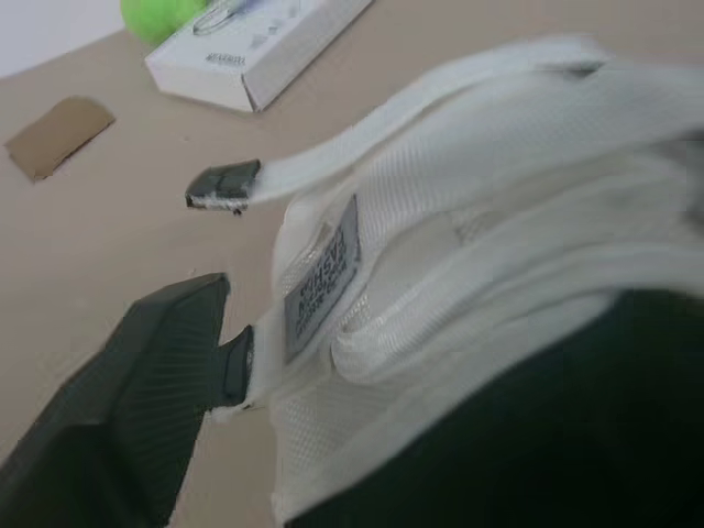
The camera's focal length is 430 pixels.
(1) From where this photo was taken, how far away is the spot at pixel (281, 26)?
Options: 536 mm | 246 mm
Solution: 246 mm
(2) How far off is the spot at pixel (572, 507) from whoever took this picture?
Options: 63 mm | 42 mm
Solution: 63 mm
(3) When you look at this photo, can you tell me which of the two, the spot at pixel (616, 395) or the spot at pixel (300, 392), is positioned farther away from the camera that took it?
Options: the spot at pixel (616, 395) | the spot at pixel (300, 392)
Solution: the spot at pixel (300, 392)
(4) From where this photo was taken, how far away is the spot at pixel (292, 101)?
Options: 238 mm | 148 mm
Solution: 238 mm
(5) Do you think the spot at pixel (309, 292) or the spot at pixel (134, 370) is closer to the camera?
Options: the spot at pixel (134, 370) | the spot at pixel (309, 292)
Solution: the spot at pixel (134, 370)
